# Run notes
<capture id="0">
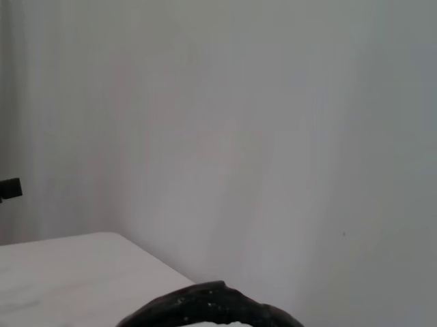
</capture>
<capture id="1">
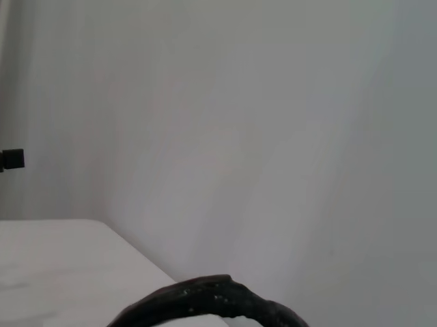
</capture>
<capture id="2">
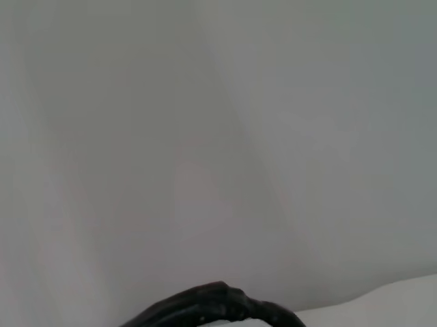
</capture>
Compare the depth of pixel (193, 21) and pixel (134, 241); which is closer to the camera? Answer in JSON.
{"answer": "pixel (193, 21)"}
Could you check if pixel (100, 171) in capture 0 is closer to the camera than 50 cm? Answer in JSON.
{"answer": false}
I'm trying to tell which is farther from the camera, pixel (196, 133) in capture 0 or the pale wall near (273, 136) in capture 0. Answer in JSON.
{"answer": "pixel (196, 133) in capture 0"}
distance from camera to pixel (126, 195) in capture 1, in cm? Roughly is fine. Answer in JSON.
{"answer_cm": 72}
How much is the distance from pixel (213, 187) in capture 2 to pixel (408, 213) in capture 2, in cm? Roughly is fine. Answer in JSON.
{"answer_cm": 20}
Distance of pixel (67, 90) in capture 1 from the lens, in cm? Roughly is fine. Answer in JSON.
{"answer_cm": 91}
